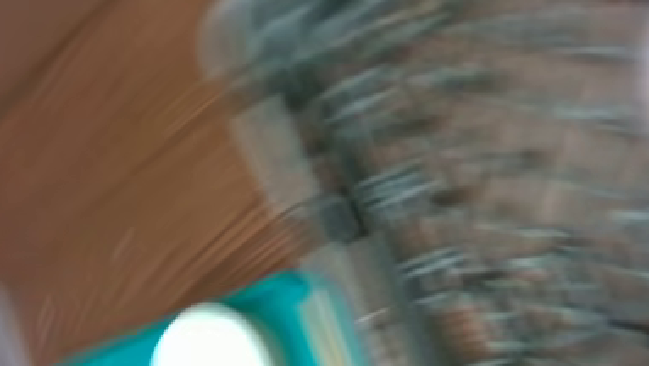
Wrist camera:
- Compare the depth of the grey rack near [541, 241] and the spot at pixel [185, 205]; which is closer to the camera?
- the grey rack near [541, 241]
- distance from the spot at pixel [14, 173] to the grey rack near [541, 241] (cm)?
- 58.8 cm
- How do the spot at pixel [270, 260] and the spot at pixel [288, 14] compare, which is closer to the camera?
- the spot at pixel [288, 14]
